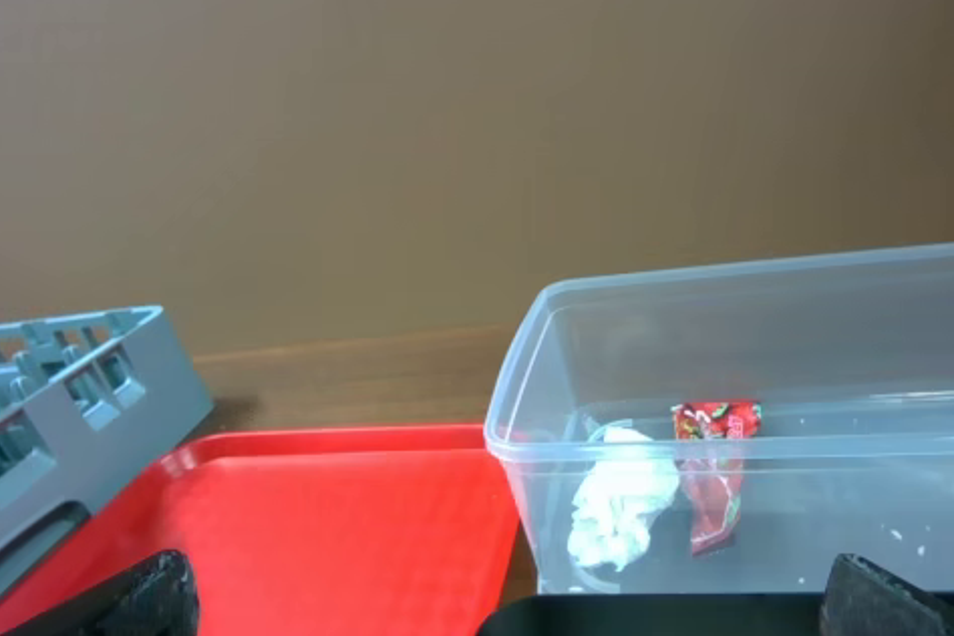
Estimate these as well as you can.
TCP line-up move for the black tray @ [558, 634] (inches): 1 to the right, 6 down
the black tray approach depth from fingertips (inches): 5
